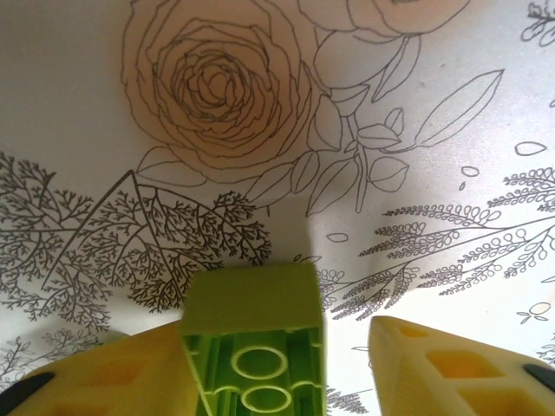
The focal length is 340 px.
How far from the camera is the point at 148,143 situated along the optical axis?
2.88 inches

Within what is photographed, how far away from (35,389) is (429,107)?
9.2cm

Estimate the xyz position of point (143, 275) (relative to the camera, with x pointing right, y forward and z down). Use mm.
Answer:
(-38, 93, 18)

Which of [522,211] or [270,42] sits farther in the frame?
[522,211]

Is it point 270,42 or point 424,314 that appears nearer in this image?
point 270,42

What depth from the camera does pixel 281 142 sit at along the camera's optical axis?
2.89 inches

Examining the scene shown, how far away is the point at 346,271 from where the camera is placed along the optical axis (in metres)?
0.094

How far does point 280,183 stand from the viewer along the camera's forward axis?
79 mm

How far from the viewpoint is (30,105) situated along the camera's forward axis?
6.8 cm

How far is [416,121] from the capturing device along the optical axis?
71 mm

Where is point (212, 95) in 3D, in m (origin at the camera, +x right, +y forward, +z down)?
(-0.014, 0.068, -0.023)

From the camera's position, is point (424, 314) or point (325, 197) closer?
point (325, 197)

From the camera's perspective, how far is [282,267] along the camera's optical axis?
0.088 meters

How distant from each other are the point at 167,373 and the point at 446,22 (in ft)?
0.284

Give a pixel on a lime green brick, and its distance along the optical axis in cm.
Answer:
[251, 303], 7.8 cm

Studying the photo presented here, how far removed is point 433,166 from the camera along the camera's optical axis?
77mm

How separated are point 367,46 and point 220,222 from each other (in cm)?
5.1

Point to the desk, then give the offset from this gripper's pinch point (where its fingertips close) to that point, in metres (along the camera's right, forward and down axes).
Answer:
(104, 104), offset (-0.038, -0.025, -0.056)

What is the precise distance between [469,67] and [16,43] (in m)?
0.087
